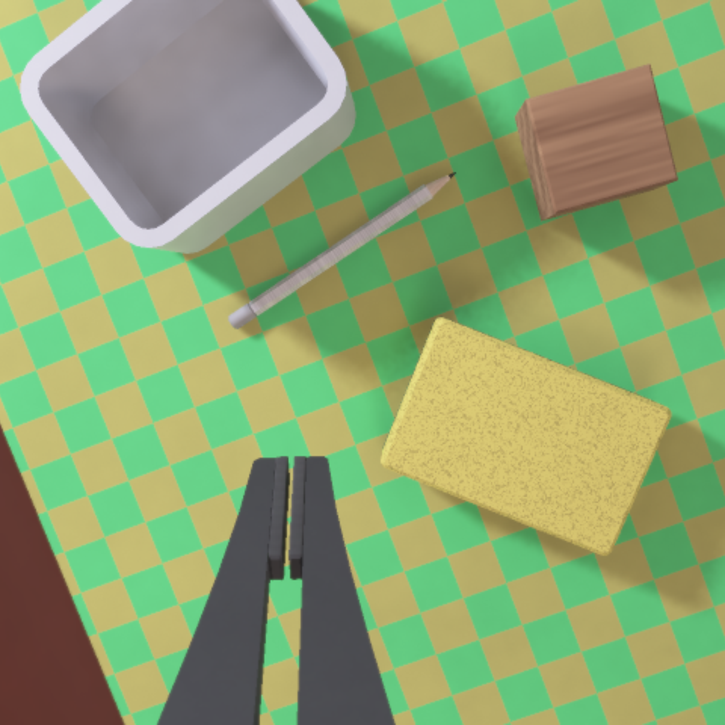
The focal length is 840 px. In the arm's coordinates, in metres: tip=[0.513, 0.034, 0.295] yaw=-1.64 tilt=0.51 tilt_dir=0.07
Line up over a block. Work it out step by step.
Block: pixel (595, 142)
Where the gripper would land: (364, 354)
Error right in the picture ≈ 0.103 m
Error up in the picture ≈ 0.092 m
Picture right, in the arm's axes = (cos(yaw), sin(yaw)) = (cos(-1.64), sin(-1.64)) = (-0.069, -0.998)
Picture up, in the arm's axes = (-sin(yaw), cos(yaw)) = (0.998, -0.069)
Move = error right · picture right + error up · picture up = 0.103 · (-0.069, -0.998) + 0.092 · (0.998, -0.069) = (0.085, -0.109) m
Target = tip + move = (0.513, 0.034) + (0.085, -0.109) = (0.598, -0.075) m
Length of the move = √(0.085² + (-0.109)²) = 0.138 m
Lined up before the move (within 0.02 m)? 0.138 ≥ 0.02, so no
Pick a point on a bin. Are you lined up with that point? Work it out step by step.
Bin: pixel (188, 111)
Where the gripper would land: (364, 354)
Error right in the picture ≈ -0.081 m
Error up in the picture ≈ 0.120 m
Picture right, in the arm's axes = (cos(yaw), sin(yaw)) = (cos(-1.64), sin(-1.64)) = (-0.069, -0.998)
Picture up, in the arm's axes = (-sin(yaw), cos(yaw)) = (0.998, -0.069)
Move = error right · picture right + error up · picture up = -0.081 · (-0.069, -0.998) + 0.120 · (0.998, -0.069) = (0.125, 0.073) m
Target = tip + move = (0.513, 0.034) + (0.125, 0.073) = (0.638, 0.107) m
Length of the move = √(0.125² + 0.073²) = 0.145 m
Lined up (within 0.02 m)? 0.145 ≥ 0.02, so no
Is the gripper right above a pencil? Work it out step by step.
Pencil: pixel (337, 252)
Where the gripper would land: (364, 354)
Error right in the picture ≈ -0.012 m
Error up in the picture ≈ 0.050 m
Picture right, in the arm's axes = (cos(yaw), sin(yaw)) = (cos(-1.64), sin(-1.64)) = (-0.069, -0.998)
Picture up, in the arm's axes = (-sin(yaw), cos(yaw)) = (0.998, -0.069)
Move = error right · picture right + error up · picture up = -0.012 · (-0.069, -0.998) + 0.050 · (0.998, -0.069) = (0.051, 0.009) m
Target = tip + move = (0.513, 0.034) + (0.051, 0.009) = (0.564, 0.043) m
Length of the move = √(0.051² + 0.009²) = 0.052 m
Lined up (within 0.02 m)? 0.052 ≥ 0.02, so no
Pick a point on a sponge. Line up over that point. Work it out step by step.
Sponge: pixel (524, 435)
Where the gripper would land: (364, 354)
Error right in the picture ≈ 0.074 m
Error up in the picture ≈ -0.035 m
Picture right, in the arm's axes = (cos(yaw), sin(yaw)) = (cos(-1.64), sin(-1.64)) = (-0.069, -0.998)
Picture up, in the arm's axes = (-sin(yaw), cos(yaw)) = (0.998, -0.069)
Move = error right · picture right + error up · picture up = 0.074 · (-0.069, -0.998) + (-0.035) · (0.998, -0.069) = (-0.040, -0.071) m
Target = tip + move = (0.513, 0.034) + (-0.040, -0.071) = (0.473, -0.037) m
Length of the move = √((-0.040)² + (-0.071)²) = 0.081 m
Lined up before the move (within 0.02 m)? 0.081 ≥ 0.02, so no
